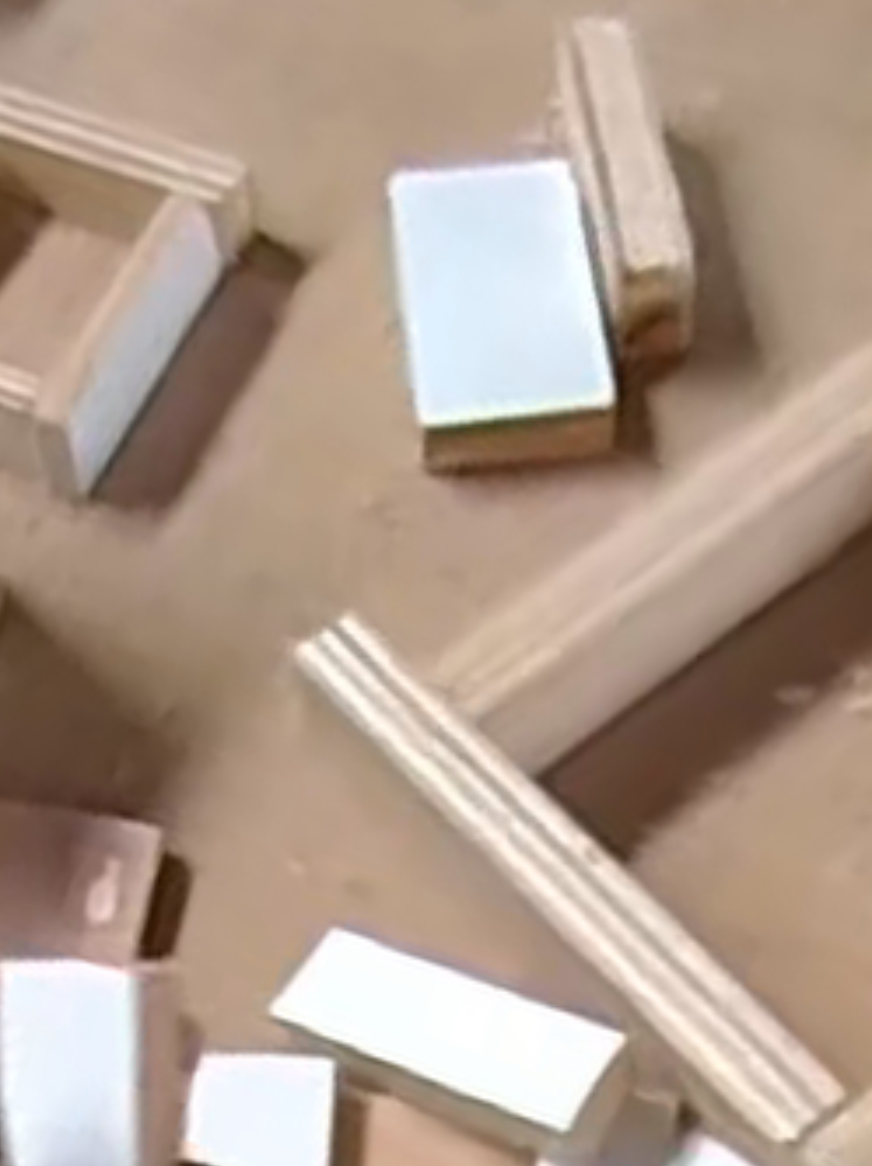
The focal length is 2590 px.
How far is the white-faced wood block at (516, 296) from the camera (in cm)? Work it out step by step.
Edges: (487, 163), (522, 466)
Physical size ~ 7.0 cm
Apparent size = sqrt((522 - 487)**2 + (466 - 163)**2) = 305 px
Depth = focal length * physical size / apparent size = 2590 * 7.0 / 305 = 59.4 cm
